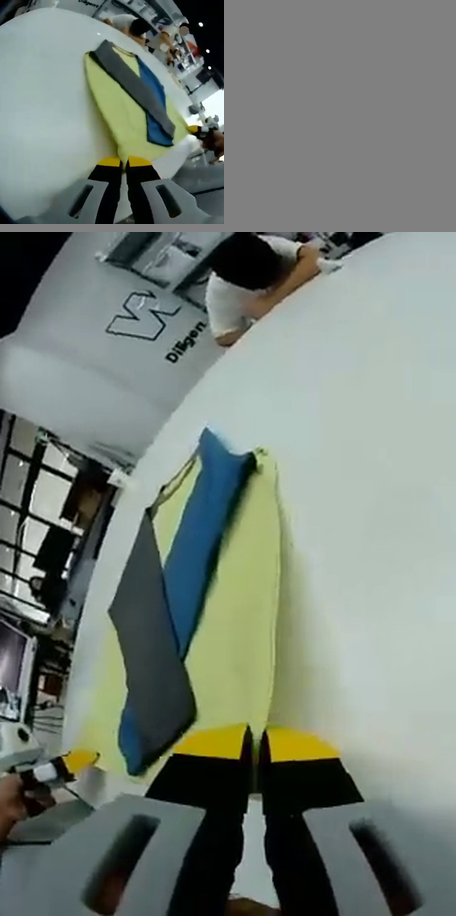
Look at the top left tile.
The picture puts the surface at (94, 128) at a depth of 5 inches.
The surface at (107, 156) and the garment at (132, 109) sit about 5 inches from each other.
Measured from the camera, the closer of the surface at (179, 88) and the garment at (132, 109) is the garment at (132, 109).
